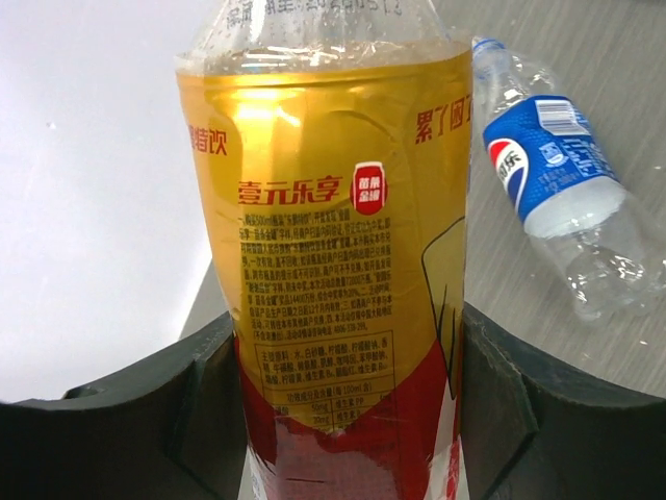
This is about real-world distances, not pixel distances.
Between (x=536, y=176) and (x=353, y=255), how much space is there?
20.2 cm

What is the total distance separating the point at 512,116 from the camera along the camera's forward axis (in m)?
0.279

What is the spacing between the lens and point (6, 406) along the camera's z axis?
1.77 inches

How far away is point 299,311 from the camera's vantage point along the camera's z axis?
0.096 m

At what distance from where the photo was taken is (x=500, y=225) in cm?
32.9

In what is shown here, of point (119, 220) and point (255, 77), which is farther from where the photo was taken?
point (119, 220)

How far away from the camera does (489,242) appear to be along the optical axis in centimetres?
33.2

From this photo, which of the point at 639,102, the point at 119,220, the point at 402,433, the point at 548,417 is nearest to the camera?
the point at 548,417

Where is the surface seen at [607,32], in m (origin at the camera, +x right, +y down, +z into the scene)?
(0.189, -0.150, 0.295)

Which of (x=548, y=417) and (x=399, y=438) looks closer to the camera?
(x=548, y=417)

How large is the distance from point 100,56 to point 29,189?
17.6 cm

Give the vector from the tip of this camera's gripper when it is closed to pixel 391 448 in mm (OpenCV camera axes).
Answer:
(8, 30, -41)

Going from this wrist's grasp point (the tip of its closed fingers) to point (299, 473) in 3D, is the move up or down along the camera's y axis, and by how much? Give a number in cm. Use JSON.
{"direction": "down", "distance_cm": 3.6}

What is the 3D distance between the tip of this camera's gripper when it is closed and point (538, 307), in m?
0.196

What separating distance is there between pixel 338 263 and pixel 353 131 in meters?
0.026

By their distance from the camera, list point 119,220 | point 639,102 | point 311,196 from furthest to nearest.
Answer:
point 119,220 → point 639,102 → point 311,196

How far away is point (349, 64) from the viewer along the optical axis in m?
0.082

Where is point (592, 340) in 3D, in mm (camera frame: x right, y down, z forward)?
(159, 55, 264)

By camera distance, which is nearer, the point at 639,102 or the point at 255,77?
the point at 255,77

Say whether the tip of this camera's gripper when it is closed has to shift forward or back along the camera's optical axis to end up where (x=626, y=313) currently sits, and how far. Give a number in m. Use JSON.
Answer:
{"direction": "forward", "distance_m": 0.104}

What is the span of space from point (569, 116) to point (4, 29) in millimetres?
550

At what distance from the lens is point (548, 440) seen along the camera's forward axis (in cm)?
6.3

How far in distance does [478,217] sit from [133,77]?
45.1 cm

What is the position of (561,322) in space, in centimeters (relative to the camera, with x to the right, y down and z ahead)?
(14.8, 4.7, 28.0)

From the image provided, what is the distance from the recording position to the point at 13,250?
22.34 inches

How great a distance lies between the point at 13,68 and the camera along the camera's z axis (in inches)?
19.61

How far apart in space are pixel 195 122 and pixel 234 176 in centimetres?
1.4
